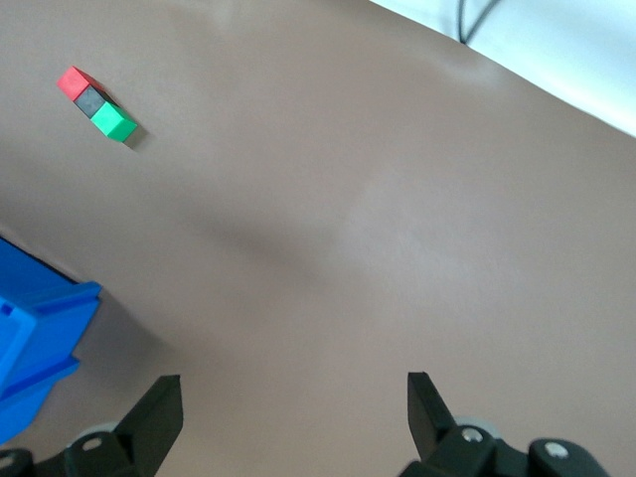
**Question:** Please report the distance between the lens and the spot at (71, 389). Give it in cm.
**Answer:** approx. 57.1 centimetres

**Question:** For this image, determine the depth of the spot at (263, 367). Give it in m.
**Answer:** approx. 0.550 metres

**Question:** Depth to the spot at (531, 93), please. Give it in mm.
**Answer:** approx. 509 millimetres

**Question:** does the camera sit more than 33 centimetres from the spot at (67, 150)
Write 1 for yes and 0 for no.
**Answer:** 1

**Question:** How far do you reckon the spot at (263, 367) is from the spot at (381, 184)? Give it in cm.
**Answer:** approx. 30.7 centimetres

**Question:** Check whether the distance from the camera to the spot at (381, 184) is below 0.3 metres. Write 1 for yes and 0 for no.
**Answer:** 0

